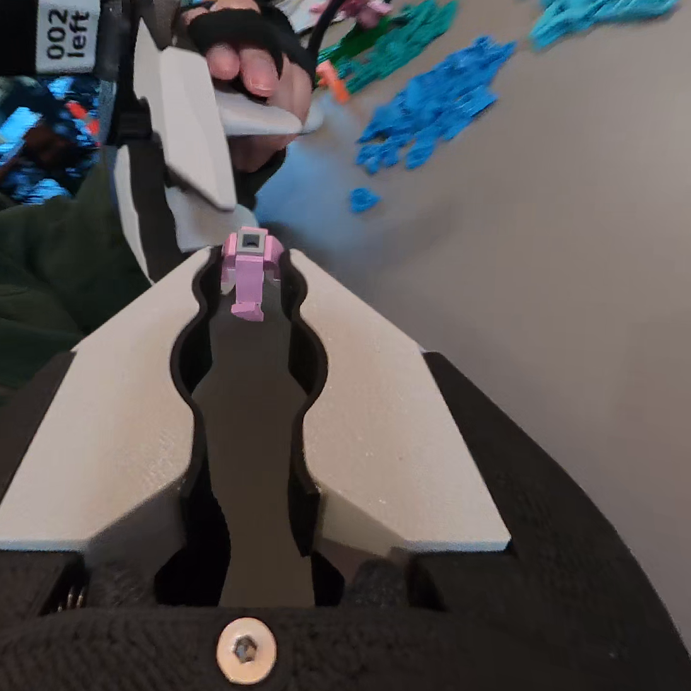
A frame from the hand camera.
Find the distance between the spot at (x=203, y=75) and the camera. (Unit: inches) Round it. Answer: 6 inches
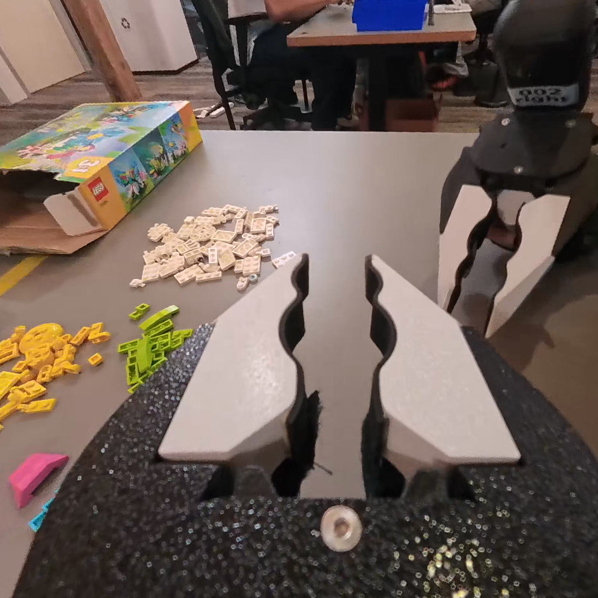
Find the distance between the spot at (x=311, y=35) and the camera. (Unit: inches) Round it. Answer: 54 inches
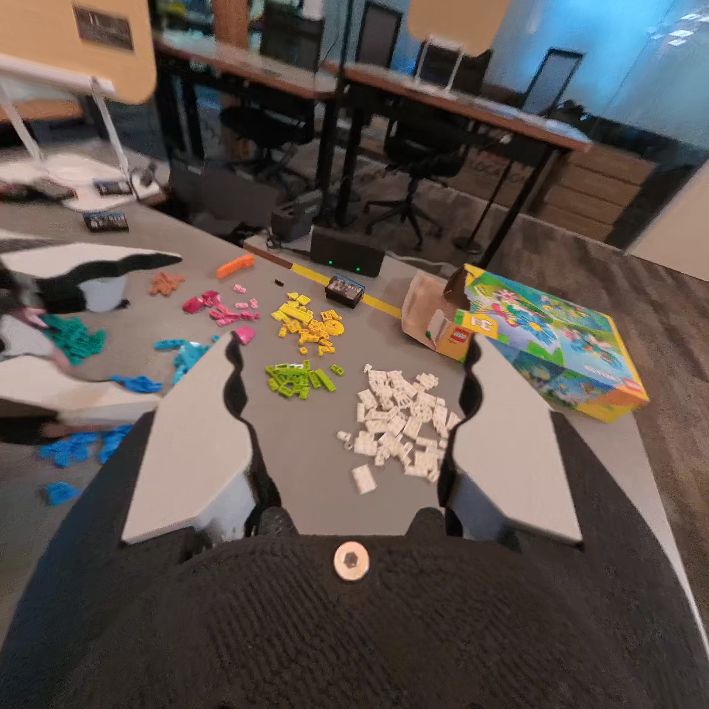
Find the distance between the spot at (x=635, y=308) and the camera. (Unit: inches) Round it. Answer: 89 inches
